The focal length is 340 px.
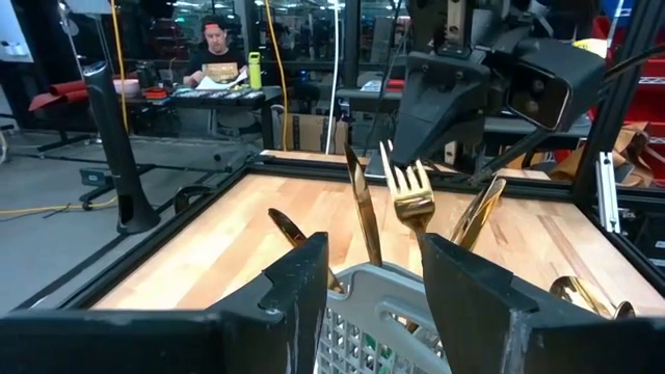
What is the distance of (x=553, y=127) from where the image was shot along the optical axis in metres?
0.236

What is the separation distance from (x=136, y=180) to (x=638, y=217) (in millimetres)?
2396

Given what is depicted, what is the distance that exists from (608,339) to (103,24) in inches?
164.75

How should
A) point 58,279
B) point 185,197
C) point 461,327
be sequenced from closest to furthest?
point 461,327 → point 185,197 → point 58,279

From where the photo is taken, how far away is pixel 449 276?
81 mm

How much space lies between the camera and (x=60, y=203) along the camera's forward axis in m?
2.527

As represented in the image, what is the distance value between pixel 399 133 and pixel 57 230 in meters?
2.723

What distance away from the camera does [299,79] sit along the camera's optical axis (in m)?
3.402

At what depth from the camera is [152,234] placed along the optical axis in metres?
0.545

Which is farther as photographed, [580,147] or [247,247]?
[580,147]

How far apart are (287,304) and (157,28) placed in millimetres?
4056

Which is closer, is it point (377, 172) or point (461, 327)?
point (461, 327)

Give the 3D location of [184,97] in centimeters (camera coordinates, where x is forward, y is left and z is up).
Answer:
(202.5, 91.5, 56.5)

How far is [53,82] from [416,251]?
429.4 cm

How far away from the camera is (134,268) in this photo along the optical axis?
0.487m

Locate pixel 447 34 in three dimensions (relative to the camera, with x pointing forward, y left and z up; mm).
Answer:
(216, -72, 100)

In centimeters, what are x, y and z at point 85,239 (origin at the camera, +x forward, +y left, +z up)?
(209.8, 157.4, -30.9)

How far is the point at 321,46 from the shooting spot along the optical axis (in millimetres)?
3380

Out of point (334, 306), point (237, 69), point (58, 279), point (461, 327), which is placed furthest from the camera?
point (237, 69)

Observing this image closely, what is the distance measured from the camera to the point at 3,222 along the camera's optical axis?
2.268 meters

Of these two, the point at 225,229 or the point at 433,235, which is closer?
the point at 433,235

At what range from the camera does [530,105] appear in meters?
0.242

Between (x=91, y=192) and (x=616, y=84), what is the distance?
317.0 centimetres
